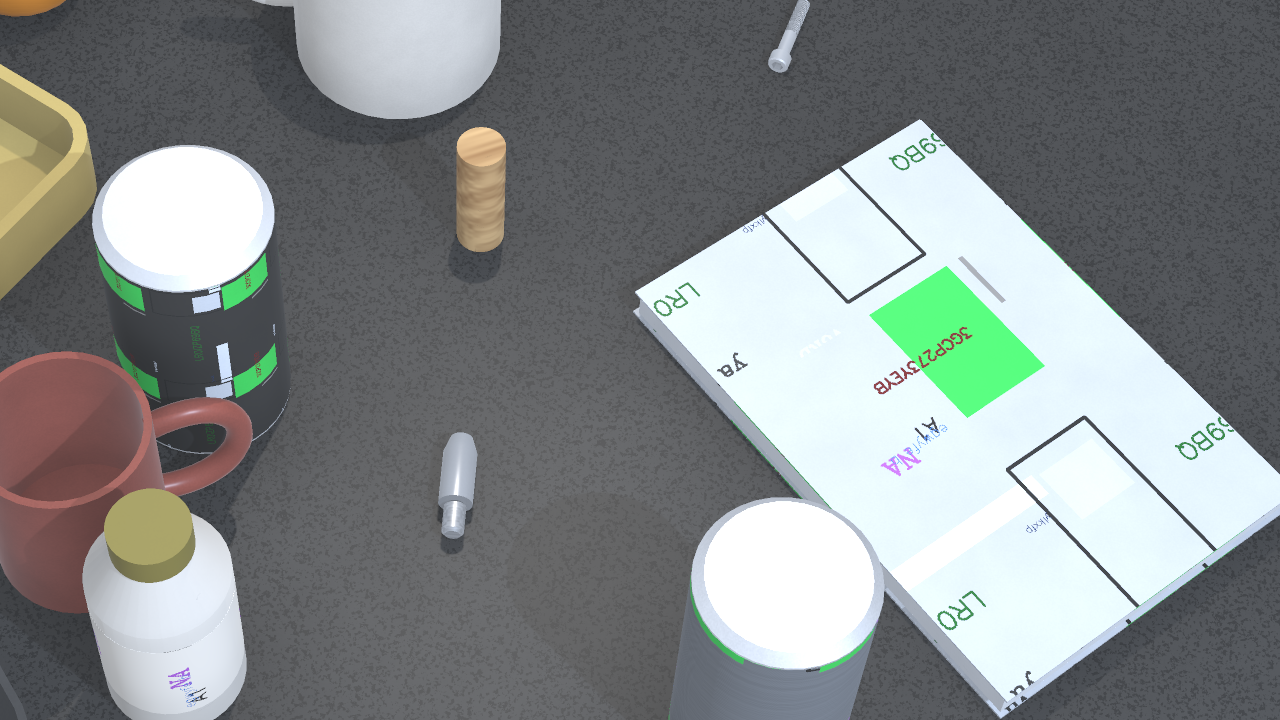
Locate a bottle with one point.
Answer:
(165,610)

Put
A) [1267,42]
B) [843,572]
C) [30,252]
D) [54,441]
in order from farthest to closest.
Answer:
[1267,42]
[30,252]
[54,441]
[843,572]

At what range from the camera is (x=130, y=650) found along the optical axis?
0.923m

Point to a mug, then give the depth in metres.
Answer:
(80, 451), 1.023 metres

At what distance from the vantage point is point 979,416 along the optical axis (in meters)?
1.054

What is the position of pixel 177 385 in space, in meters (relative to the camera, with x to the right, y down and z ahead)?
(-0.176, 0.010, 0.995)

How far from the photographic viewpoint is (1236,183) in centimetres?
114.6

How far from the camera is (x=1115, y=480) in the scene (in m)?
1.042

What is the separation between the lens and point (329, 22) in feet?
3.599

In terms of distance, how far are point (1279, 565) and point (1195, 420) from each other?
0.219ft

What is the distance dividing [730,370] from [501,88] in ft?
0.596

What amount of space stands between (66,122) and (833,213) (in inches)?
12.67

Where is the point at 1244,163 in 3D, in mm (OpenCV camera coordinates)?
(266, -86, 1152)

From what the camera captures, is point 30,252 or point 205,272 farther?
point 30,252

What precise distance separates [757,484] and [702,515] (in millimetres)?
27

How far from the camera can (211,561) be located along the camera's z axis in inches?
36.16

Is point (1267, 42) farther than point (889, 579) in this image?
Yes

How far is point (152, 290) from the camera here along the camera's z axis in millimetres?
943

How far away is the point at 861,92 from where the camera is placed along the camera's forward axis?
3.810ft
